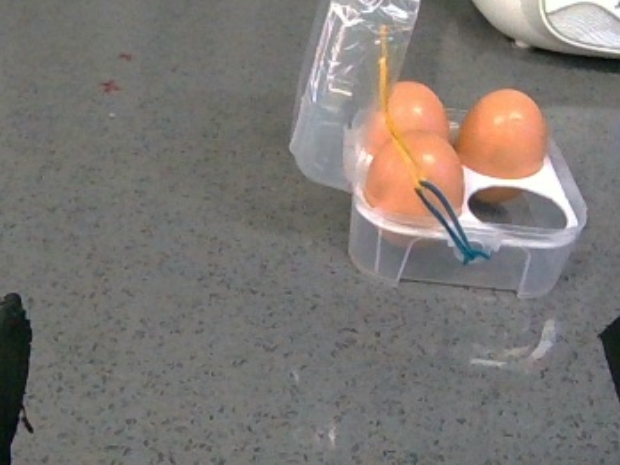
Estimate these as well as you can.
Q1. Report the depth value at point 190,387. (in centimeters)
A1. approx. 26.4 cm

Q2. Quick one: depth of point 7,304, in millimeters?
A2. approx. 94 mm

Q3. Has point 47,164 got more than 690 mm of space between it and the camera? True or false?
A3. false

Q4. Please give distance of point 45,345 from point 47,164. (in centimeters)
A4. approx. 13.5 cm

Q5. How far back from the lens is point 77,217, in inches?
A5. approx. 13.3 in

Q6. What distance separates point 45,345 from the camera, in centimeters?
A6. approx. 27.3 cm

